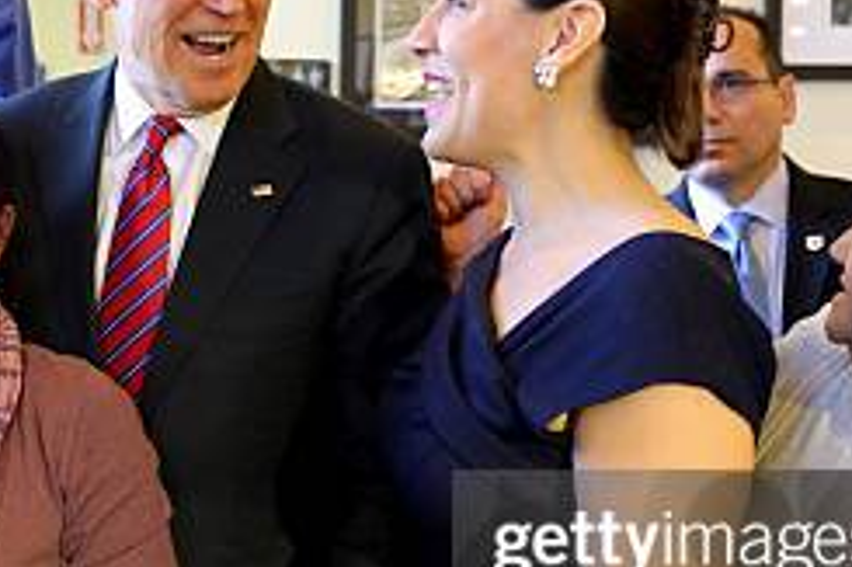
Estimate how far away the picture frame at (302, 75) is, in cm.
421.7
